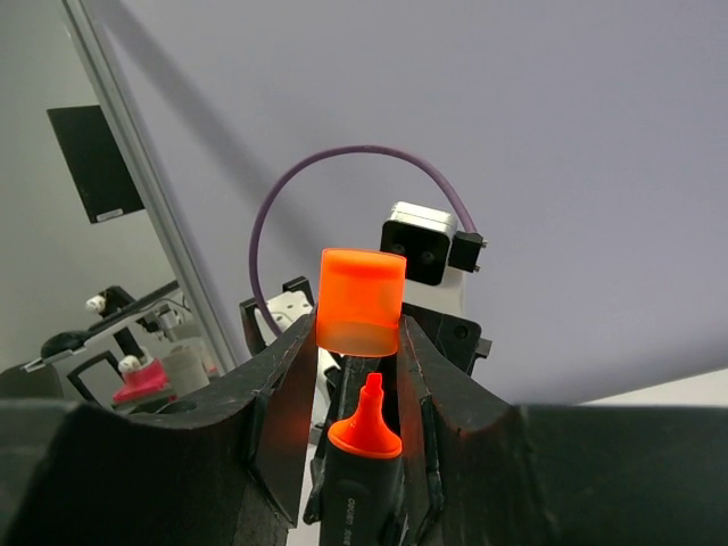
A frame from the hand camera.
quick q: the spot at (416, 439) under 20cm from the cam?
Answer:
Yep
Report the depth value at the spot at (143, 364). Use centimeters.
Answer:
Its depth is about 135.0cm.
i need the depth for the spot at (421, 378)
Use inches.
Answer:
The spot at (421, 378) sits about 3.6in away.
